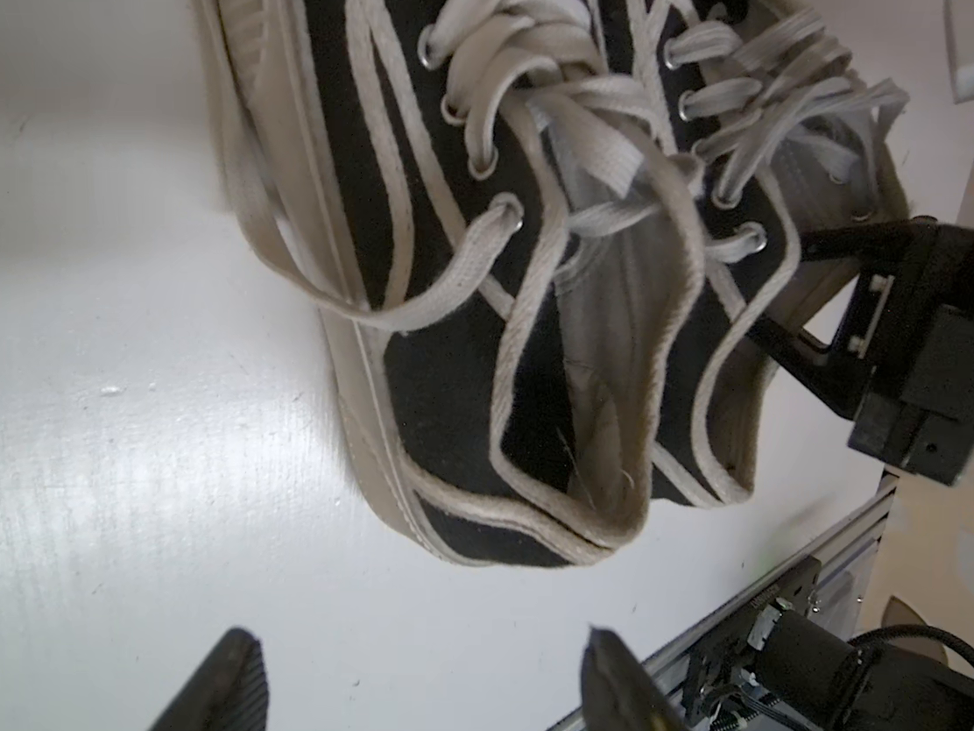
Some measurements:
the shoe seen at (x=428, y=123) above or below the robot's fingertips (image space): Above.
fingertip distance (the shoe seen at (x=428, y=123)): 10cm.
